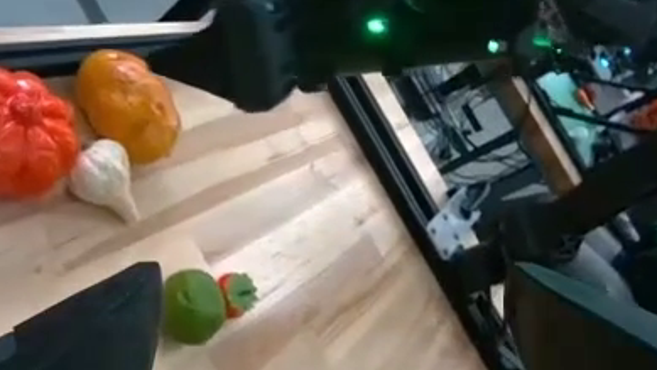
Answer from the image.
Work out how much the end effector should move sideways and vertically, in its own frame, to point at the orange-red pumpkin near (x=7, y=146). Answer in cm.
Left: 16.9 cm and down: 2.3 cm

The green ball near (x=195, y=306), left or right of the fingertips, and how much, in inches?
Left: 2.9 in

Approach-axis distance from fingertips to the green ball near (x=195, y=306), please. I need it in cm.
22.2 cm

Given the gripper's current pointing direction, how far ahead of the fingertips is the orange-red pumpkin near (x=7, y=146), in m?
0.199 m

